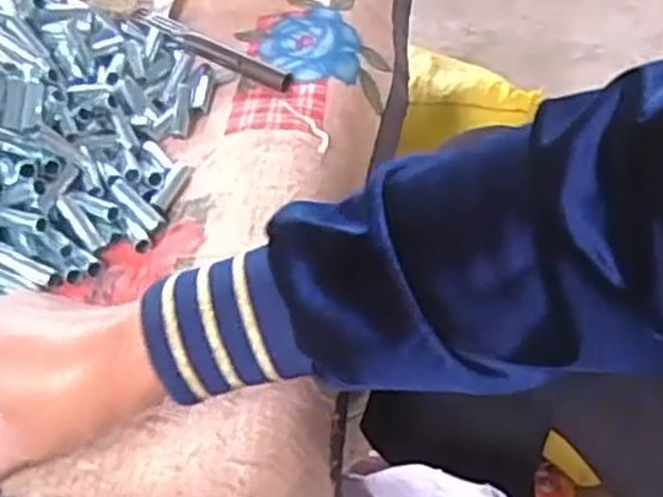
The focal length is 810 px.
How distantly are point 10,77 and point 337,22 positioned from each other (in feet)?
0.892

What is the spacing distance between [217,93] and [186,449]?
0.328 metres

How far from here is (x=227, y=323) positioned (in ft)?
1.139

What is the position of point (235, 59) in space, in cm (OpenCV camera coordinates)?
(-7.5, -14.8, 63.9)

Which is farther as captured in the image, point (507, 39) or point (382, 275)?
point (507, 39)

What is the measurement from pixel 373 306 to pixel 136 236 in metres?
0.240

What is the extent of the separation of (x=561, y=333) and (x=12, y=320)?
24.2 cm

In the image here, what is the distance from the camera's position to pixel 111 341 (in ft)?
1.161

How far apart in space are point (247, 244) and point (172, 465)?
0.148m

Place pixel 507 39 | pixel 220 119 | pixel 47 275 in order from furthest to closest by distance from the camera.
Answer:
pixel 507 39 > pixel 220 119 > pixel 47 275

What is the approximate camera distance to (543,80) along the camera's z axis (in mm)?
1641

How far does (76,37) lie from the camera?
2.038 feet

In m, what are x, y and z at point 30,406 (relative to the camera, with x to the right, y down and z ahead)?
(-0.130, 0.069, 0.358)

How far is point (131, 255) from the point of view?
50.9cm

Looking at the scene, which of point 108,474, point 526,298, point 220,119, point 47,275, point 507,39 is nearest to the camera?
point 526,298

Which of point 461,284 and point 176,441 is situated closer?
point 461,284

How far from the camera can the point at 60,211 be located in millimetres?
528

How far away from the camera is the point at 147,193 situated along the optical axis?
539 millimetres

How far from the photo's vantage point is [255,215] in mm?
511

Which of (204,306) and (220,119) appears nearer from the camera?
(204,306)

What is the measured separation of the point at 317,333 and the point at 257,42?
0.418m

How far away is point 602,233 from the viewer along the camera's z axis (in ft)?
0.972

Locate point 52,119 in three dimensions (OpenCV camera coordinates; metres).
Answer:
(-0.188, -0.087, 0.556)
